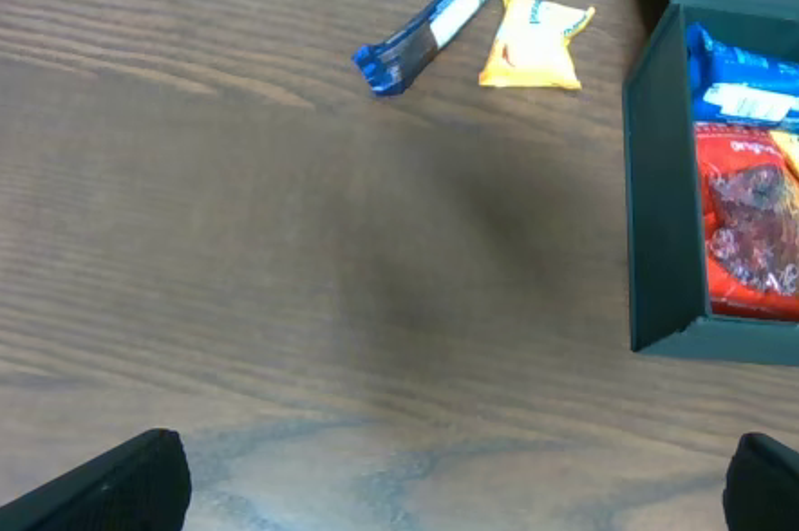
Which way should I slide the crop box to centre the red bag seen at (763,253), right or left? -> right
If someone looks at a mirrored copy of this photo, which side, right or left, should they search for the yellow bag seen at (530,64)? -> left
